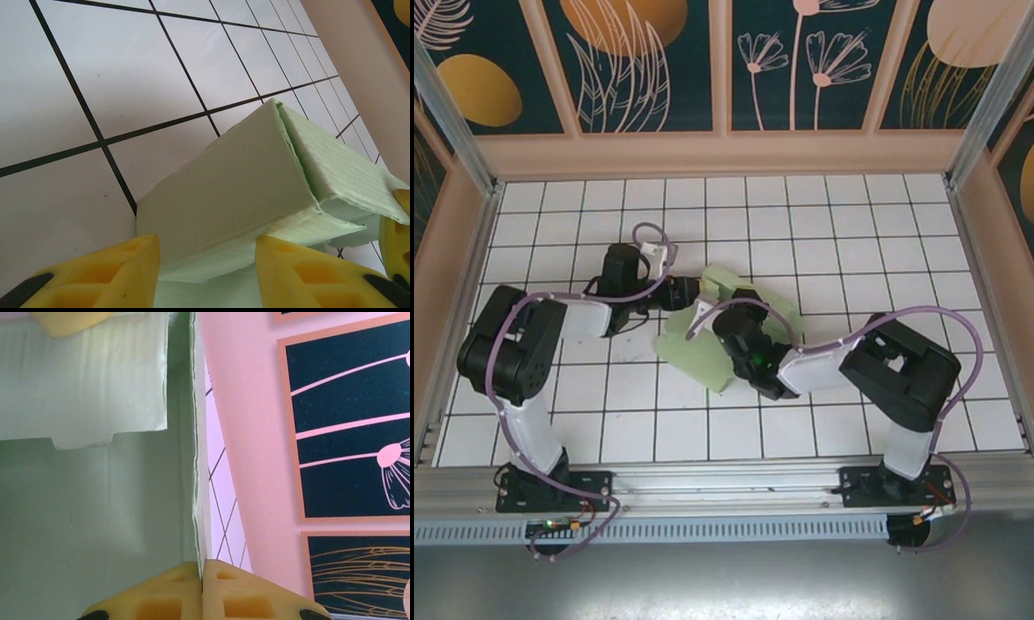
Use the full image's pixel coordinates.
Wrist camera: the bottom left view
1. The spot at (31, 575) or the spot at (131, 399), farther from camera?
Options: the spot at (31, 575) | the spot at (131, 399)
the spot at (31, 575)
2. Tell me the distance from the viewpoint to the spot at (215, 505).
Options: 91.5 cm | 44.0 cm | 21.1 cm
44.0 cm
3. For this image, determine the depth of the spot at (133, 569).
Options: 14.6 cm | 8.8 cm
14.6 cm
